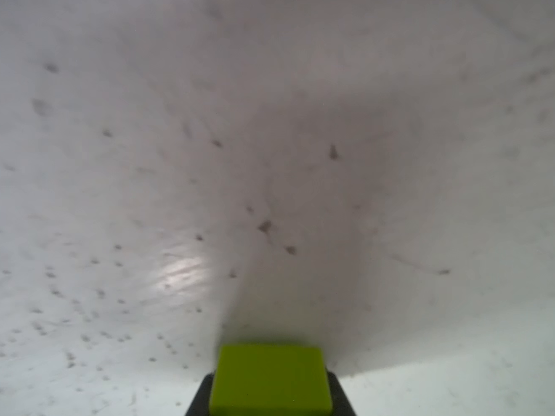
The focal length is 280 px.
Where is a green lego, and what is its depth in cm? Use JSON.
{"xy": [272, 402], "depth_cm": 7.6}
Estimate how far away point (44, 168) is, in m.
0.073
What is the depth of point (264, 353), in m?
0.090
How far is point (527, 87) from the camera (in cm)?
6.2
